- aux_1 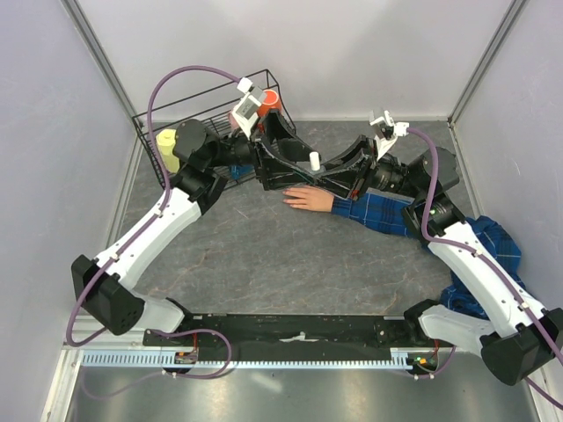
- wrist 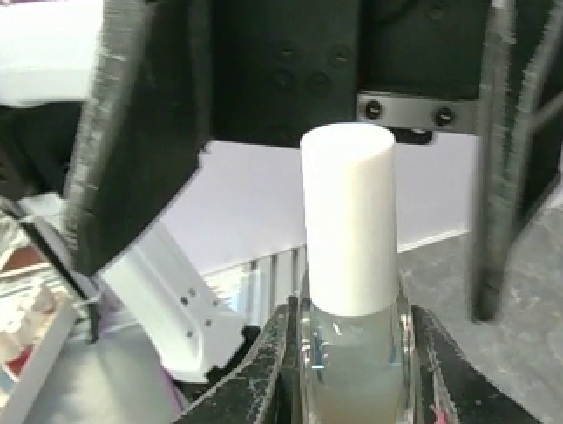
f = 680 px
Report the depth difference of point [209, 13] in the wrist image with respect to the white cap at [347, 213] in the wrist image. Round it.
7 cm
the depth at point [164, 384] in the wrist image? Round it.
81 cm
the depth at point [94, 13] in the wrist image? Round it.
37 cm
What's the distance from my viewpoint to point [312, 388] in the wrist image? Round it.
12 cm
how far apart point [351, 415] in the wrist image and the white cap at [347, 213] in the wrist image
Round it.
4 cm
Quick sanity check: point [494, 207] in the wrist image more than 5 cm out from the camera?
yes
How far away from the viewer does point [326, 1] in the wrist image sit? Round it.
17 cm
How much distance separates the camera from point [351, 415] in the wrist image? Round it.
12 cm
